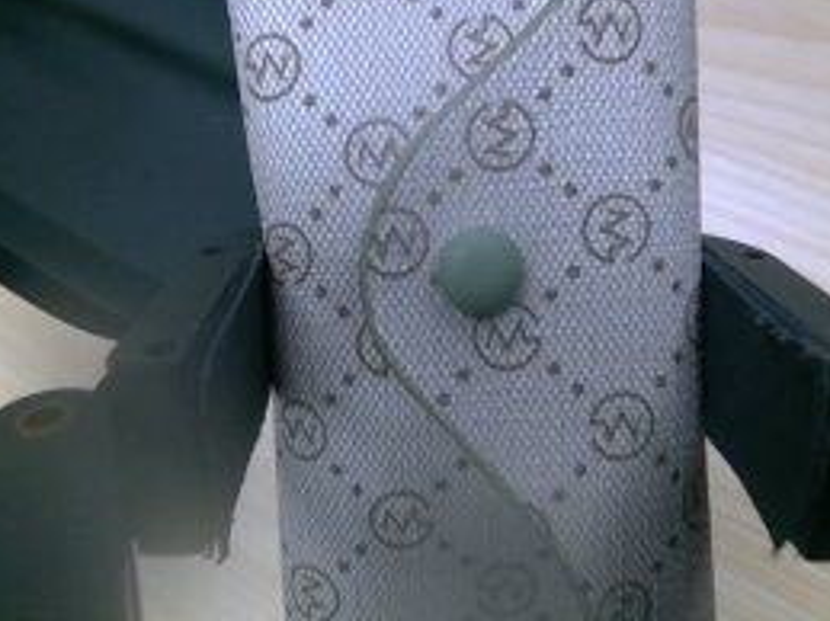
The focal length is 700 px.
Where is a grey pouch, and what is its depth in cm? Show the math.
Position in the image: (479, 286)
Edges: (272, 271), (698, 256)
Size in pixels = √((698 - 272)² + (271 - 256)²) = 426 px
Real size ≈ 5.2 cm
Distance = focal length · real size / size in pixels = 700 · 5.2 / 426 = 8.5 cm
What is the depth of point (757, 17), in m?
0.212
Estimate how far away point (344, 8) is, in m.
0.080
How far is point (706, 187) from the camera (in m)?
0.210
